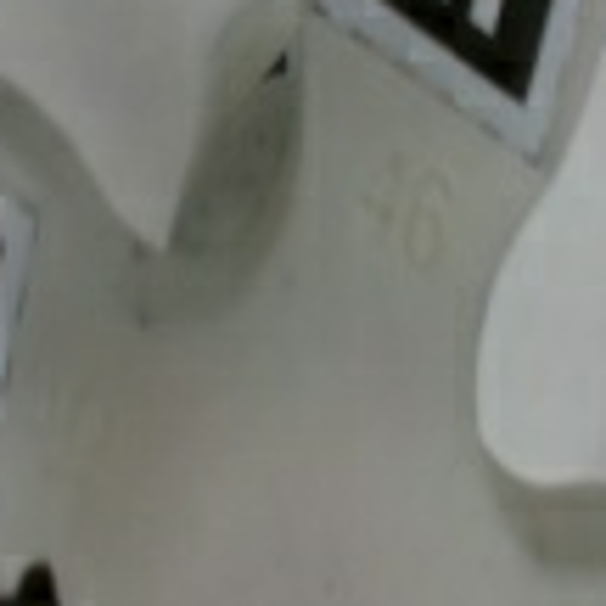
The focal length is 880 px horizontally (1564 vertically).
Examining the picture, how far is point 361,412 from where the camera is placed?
0.088m

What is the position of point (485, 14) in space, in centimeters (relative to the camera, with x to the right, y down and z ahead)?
(1.8, -1.6, 8.3)

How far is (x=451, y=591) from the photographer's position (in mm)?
92

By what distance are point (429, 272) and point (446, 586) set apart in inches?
0.77

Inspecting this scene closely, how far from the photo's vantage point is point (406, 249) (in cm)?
8.5

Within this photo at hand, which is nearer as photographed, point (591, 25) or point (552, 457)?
point (591, 25)

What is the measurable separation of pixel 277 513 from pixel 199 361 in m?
0.012

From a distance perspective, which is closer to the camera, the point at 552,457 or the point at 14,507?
the point at 14,507

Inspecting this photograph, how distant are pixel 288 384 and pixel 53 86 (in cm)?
11.6

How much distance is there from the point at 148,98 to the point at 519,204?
0.388ft

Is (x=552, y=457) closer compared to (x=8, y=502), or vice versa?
(x=8, y=502)

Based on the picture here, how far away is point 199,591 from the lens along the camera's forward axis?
92 millimetres

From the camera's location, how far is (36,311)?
8.6 cm

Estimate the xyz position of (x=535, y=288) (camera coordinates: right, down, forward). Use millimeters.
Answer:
(54, -2, 201)

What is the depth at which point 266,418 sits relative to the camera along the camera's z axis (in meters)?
0.089

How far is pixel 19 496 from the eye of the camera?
90mm

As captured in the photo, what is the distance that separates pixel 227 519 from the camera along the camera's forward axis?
3.57 inches

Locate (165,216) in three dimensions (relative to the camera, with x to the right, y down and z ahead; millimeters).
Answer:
(-30, -11, 194)

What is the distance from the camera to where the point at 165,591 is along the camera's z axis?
92 millimetres

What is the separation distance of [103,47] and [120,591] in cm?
10.8
